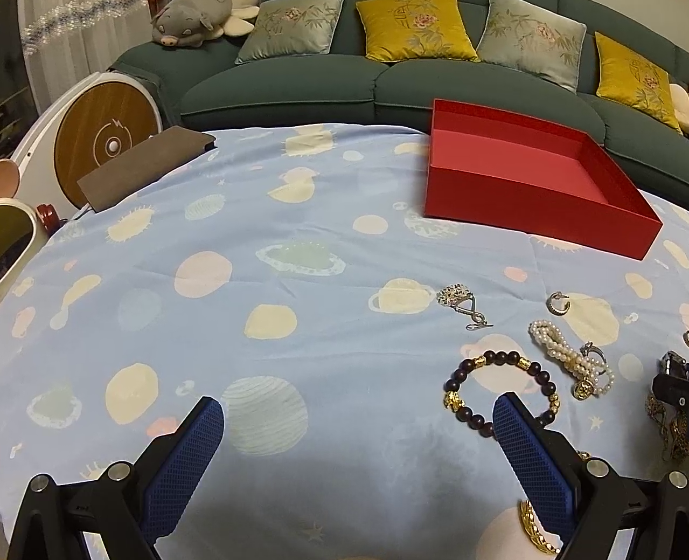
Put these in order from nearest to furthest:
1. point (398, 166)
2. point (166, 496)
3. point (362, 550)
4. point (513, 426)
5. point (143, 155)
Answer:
1. point (166, 496)
2. point (513, 426)
3. point (362, 550)
4. point (398, 166)
5. point (143, 155)

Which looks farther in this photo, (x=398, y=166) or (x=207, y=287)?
(x=398, y=166)

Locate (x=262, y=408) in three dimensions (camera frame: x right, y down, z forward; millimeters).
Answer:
(-44, 67, 163)

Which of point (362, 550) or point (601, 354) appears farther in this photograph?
point (601, 354)

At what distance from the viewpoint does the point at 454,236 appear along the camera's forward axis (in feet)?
0.864

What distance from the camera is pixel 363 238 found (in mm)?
266

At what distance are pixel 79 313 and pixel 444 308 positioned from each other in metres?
0.295

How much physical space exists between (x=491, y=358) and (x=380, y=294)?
0.083 m

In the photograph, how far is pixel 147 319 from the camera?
21.5cm

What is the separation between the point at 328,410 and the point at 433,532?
83 mm

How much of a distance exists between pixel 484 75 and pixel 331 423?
3.526 feet

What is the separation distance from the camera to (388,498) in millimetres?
130

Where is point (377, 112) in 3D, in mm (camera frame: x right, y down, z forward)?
(90, -484, 875)

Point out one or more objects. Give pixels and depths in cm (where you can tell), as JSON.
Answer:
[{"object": "empty red box", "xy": [520, 203], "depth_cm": 24.6}, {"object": "dark bead bracelet", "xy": [498, 358]}, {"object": "gold bangle", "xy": [536, 529]}, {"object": "green sofa", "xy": [412, 89], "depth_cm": 81.2}, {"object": "pearl bracelet", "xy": [561, 346]}]

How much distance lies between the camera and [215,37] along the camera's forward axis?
103.6 cm

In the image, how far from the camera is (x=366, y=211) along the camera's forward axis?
29.4cm

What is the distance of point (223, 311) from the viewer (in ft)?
0.713

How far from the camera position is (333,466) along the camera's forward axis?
14.4 cm
